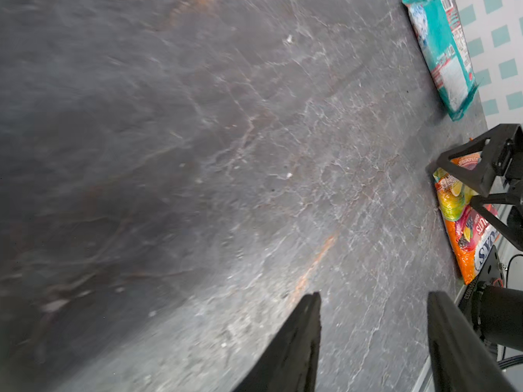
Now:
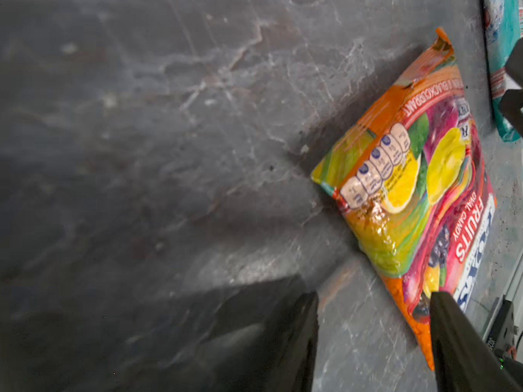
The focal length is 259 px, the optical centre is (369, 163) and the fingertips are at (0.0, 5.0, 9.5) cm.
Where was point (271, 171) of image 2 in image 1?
[273, 192]
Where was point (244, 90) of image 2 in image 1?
[250, 155]
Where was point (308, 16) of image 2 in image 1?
[275, 102]
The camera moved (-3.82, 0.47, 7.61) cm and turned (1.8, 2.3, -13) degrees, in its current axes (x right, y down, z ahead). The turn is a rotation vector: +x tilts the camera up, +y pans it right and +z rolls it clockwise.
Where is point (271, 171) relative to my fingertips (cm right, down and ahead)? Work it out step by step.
In image 1: (273, 192)
Lens distortion: small
Corrected for the turn = (273, 192) rotated by (-1.8, -2.3, 13) degrees = (256, 177)
Shift in x = 256 - 271 = -15 px
Pixels from centre = 256 - 369 = -113 px
Depth = (focal length × move right - pixels from centre × move ahead) / shift = (259 × (-3.82) - (-113) × 7.61) / (-15) = (-989.38 - (-859.93)) / (-15) = -129.45 / (-15) = 8.6 cm
Right of the camera = (x - centre x) × depth / focal length = (271 - 369) × 8.6 / 259 = -3.3 cm
Down from the camera = (y - centre y) × depth / focal length = (171 - 163) × 8.6 / 259 = 0.3 cm
Offset = (right, down, depth) - fingertips = (-3.3, 0.3, 8.6) - (0.0, 5.0, 9.5) = (-3.3, -4.7, -0.9) cm
If I closed now, would that point be between the fingertips? no
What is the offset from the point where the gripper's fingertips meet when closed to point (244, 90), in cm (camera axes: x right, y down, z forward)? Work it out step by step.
In image 1: (250, 155)
Lens distortion: small
Corrected for the turn = (250, 155) rotated by (-1.8, -2.3, 13) degrees = (242, 135)
Shift in y = 135 - 90 = 45 px
Pixels from centre = 135 - 163 = -28 px
Depth = (focal length × move down - pixels from centre × move ahead) / shift = (259 × 0.47 - (-28) × 7.61) / 45 = (121.73 - (-213.08)) / 45 = 334.81 / 45 = 7.4 cm
Right of the camera = (x - centre x) × depth / focal length = (244 - 369) × 7.4 / 259 = -3.6 cm
Down from the camera = (y - centre y) × depth / focal length = (90 - 163) × 7.4 / 259 = -2.1 cm
Offset = (right, down, depth) - fingertips = (-3.6, -2.1, 7.4) - (0.0, 5.0, 9.5) = (-3.6, -7.1, -2.1) cm
If I closed now, would that point be between the fingertips? no
